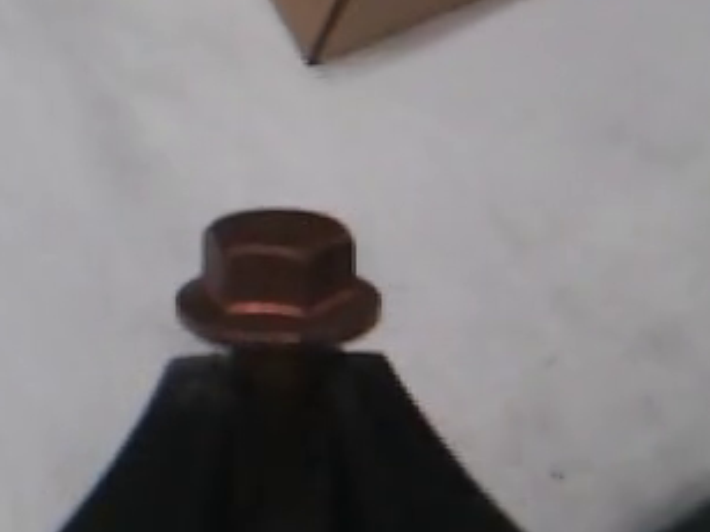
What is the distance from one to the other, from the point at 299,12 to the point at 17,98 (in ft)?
0.259

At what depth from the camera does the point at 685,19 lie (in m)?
0.355

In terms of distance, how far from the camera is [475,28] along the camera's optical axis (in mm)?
336

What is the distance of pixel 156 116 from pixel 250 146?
0.027 m

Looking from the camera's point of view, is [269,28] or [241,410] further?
[269,28]

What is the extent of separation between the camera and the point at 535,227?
32.3cm

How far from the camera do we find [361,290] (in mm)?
109

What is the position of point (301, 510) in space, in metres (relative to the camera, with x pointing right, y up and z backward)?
(-0.005, -0.022, -0.108)

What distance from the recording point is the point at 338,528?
10.4 centimetres

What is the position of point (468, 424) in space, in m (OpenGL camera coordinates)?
(0.029, -0.040, -0.303)

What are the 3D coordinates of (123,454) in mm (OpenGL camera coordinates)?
(-19, -16, -96)

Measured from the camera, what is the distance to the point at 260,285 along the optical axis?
0.104 meters

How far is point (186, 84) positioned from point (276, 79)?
2.6 cm

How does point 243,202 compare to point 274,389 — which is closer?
point 274,389

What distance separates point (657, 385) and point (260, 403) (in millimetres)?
233

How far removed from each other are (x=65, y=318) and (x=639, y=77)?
0.599ft

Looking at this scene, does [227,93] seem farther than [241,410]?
Yes

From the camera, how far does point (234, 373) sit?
107 millimetres

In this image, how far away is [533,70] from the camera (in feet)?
1.106

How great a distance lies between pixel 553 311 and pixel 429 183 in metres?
0.048

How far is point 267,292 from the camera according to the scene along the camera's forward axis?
10.4cm
